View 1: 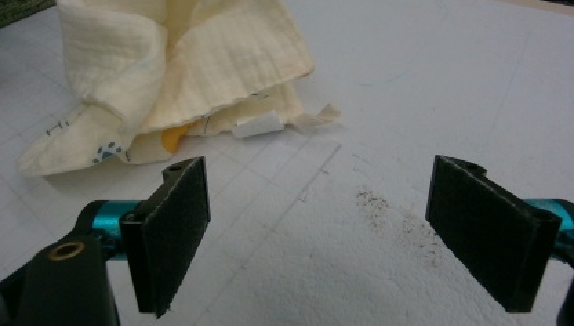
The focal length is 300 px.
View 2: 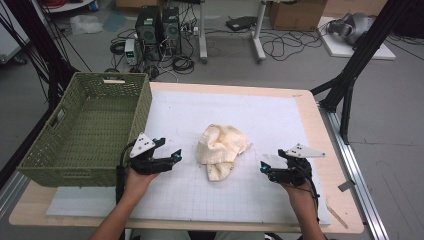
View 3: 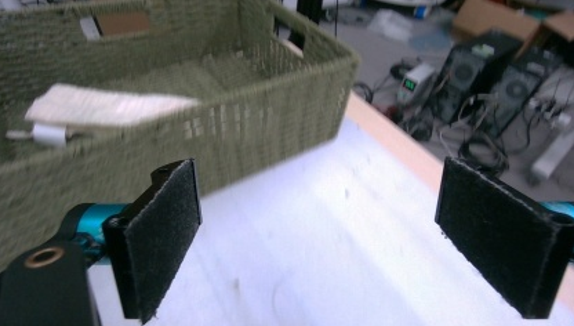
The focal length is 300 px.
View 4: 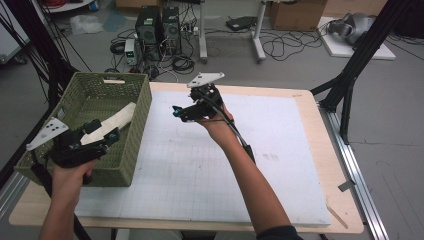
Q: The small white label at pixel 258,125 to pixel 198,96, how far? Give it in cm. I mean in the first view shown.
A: 4.3
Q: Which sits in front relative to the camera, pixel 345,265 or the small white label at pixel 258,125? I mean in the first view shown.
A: pixel 345,265
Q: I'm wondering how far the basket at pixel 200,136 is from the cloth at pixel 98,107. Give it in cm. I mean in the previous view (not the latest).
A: 21.2
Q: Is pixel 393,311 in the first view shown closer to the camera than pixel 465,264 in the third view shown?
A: Yep
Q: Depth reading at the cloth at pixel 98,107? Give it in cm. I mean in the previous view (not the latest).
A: 38.2
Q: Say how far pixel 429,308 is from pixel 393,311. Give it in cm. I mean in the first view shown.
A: 1.6
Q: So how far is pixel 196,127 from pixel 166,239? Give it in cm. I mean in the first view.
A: 14.1
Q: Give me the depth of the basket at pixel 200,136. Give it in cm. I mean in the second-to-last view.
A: 26.0
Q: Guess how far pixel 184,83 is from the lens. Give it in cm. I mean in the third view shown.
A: 45.0
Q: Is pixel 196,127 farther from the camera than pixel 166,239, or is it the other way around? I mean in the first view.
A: pixel 196,127
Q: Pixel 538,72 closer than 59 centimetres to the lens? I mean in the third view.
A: Nope
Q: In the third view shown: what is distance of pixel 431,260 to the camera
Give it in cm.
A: 29.6
